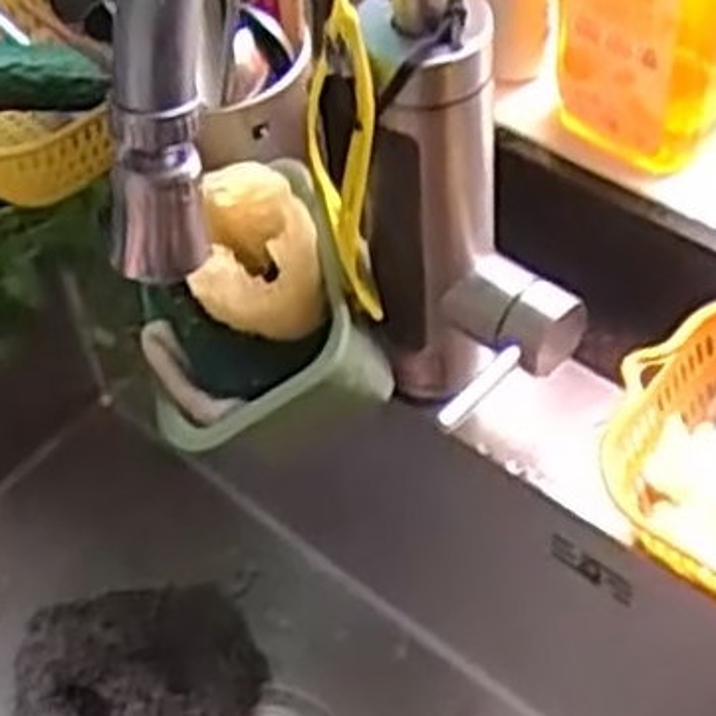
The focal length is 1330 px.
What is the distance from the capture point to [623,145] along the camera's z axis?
677 millimetres

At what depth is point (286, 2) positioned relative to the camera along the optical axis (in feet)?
2.27

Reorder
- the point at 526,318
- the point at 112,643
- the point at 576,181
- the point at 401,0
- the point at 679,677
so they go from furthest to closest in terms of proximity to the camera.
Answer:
the point at 679,677, the point at 112,643, the point at 576,181, the point at 526,318, the point at 401,0

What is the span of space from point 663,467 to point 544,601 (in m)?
0.30

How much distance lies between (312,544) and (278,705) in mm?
110

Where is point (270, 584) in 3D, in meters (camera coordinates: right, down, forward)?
(-0.055, 0.139, 0.853)

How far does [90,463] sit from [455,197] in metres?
0.41

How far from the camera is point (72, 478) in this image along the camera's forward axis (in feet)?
2.90

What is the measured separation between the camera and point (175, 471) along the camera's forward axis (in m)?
0.88

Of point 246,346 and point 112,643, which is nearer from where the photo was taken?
point 246,346

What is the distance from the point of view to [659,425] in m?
0.61

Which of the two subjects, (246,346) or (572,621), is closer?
(246,346)

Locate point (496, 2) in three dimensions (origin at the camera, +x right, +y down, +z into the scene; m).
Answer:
(0.074, -0.188, 0.693)

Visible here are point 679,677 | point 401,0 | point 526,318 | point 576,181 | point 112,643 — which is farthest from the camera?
point 679,677

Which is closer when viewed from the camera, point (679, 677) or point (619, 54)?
point (619, 54)

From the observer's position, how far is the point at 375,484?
854 mm

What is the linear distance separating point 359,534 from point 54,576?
0.19 m

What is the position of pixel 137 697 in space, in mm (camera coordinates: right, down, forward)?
(-121, 185, 759)

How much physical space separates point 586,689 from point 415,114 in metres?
0.51

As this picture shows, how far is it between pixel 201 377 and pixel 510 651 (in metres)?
0.38

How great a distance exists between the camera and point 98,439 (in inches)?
35.16

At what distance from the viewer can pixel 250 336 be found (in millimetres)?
614

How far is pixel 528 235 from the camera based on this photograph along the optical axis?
2.378 feet
